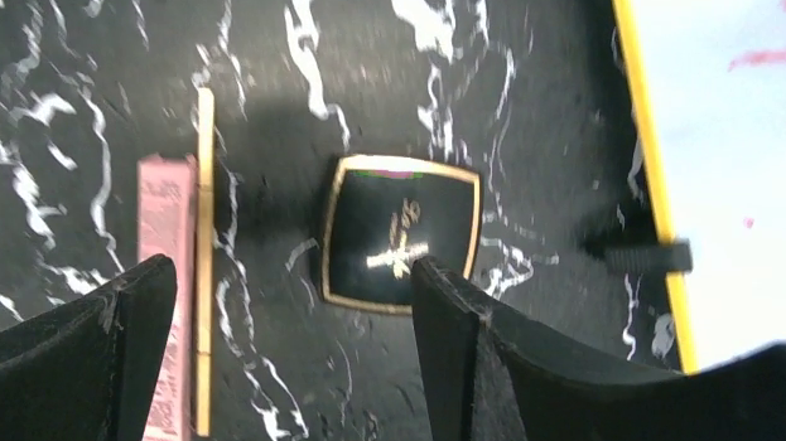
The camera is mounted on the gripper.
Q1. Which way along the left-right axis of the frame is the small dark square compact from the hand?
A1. Right

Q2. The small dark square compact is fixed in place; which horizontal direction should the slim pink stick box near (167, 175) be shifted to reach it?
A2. Right

